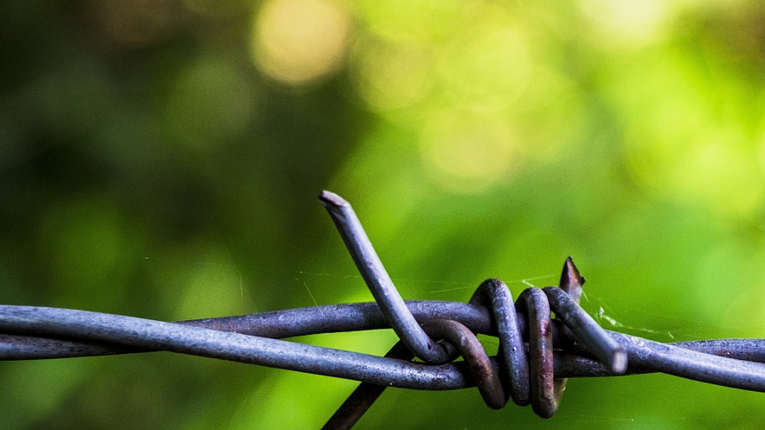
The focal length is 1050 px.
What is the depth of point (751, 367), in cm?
9.3
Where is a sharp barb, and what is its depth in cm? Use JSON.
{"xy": [380, 281], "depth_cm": 8.6}
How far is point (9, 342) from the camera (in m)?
0.092
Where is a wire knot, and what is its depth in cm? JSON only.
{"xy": [458, 340], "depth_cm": 9.1}
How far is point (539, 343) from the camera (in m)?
0.090
